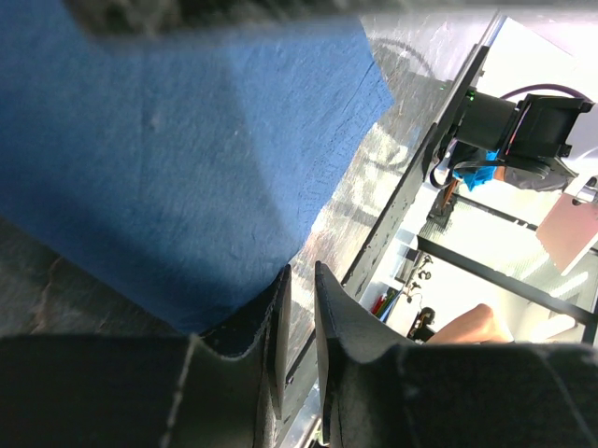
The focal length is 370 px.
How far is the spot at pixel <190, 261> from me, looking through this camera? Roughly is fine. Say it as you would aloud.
seven centimetres
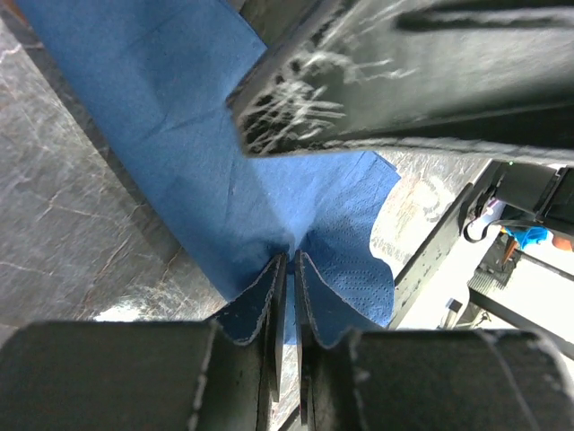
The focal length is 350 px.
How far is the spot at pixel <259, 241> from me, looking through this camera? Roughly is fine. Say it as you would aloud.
twelve centimetres
